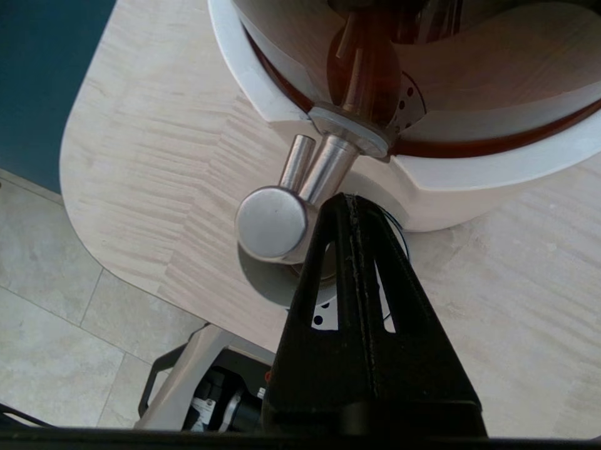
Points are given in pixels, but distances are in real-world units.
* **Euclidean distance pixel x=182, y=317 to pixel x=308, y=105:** 115.7 centimeters.
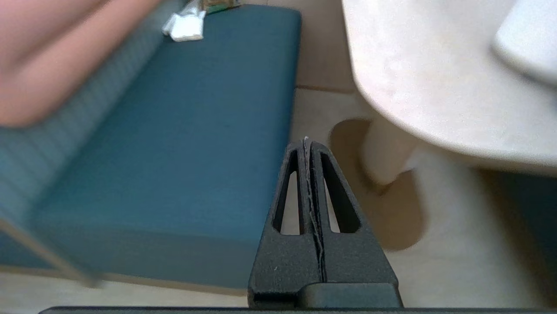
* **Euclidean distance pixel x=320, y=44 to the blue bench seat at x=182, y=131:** 109.1 centimeters.
